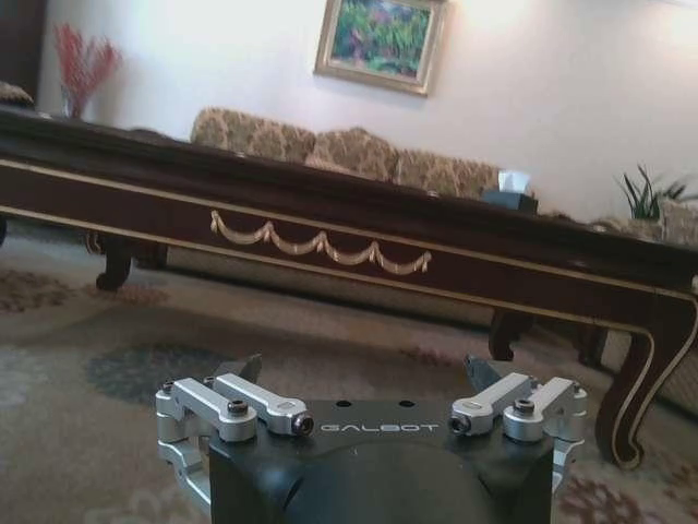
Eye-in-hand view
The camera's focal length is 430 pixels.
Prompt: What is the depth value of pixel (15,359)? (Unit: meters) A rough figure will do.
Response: Approx. 0.91 m

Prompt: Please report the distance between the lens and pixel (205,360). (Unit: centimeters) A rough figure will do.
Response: Approx. 111 cm

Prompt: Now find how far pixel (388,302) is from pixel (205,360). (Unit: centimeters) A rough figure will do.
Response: Approx. 120 cm

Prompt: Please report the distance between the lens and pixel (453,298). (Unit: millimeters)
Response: Approx. 913 mm

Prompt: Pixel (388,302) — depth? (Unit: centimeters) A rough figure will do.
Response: Approx. 216 cm

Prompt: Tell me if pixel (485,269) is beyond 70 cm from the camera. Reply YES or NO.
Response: YES

